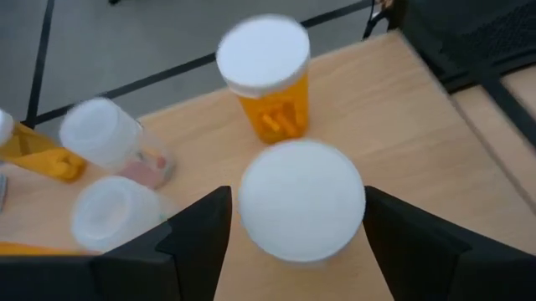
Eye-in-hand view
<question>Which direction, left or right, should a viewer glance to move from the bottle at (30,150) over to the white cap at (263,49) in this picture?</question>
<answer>right</answer>
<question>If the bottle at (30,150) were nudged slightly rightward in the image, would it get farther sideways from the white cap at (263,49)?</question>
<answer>no</answer>
